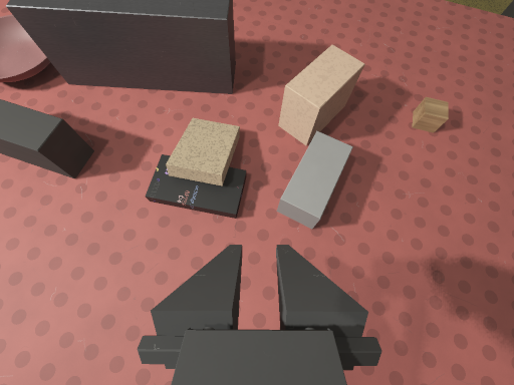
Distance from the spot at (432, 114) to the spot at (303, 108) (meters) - 0.176m
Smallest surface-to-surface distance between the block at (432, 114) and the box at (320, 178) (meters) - 0.120m
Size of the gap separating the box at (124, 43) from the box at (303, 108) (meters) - 0.083m
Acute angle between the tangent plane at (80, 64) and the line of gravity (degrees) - 0 deg
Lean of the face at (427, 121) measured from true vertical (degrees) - 0 deg
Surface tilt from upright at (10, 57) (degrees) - 90 deg
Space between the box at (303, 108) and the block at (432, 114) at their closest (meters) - 0.095m
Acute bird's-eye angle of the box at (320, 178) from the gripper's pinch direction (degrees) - 62 deg
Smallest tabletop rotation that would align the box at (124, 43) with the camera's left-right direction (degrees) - 3 deg
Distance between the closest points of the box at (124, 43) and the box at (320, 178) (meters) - 0.137m
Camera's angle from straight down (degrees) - 23 deg
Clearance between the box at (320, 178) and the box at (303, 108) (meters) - 0.006m
